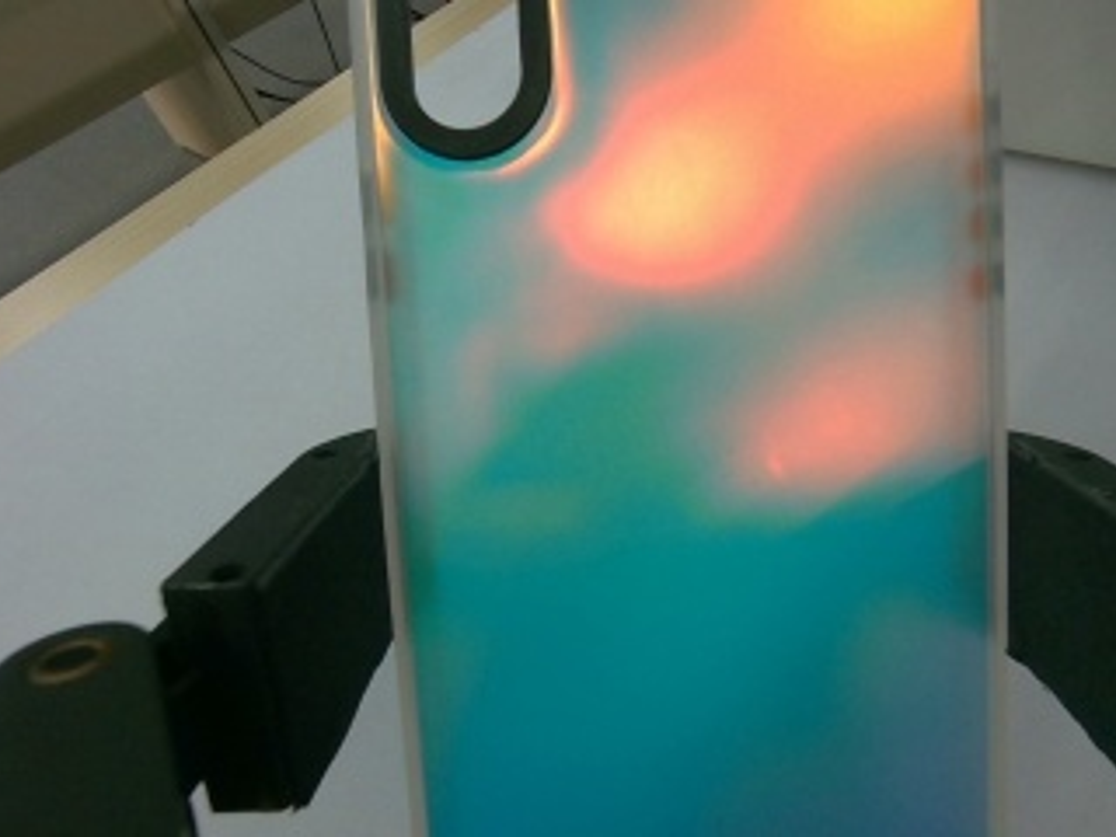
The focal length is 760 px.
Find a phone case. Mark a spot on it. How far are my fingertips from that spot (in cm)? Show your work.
Where the fingertips would meet: at (692, 469), depth ≈ 11.4 cm
Phone case: at (685, 287), depth ≈ 7.6 cm
Forward = object depth - fingertip depth = 7.6 - 11.4 = -3.8 cm
Right of the fingertips ≈ -0.4 cm
Down from the fingertips ≈ -2.1 cm
Total distance = sqrt(forward^2 + right^2 + down^2) = sqrt((-3.8)^2 + (-0.4)^2 + (-2.1)^2) = 4.4 cm
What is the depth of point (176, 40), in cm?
143.1
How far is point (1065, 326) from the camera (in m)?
0.230
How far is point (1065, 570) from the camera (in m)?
0.078
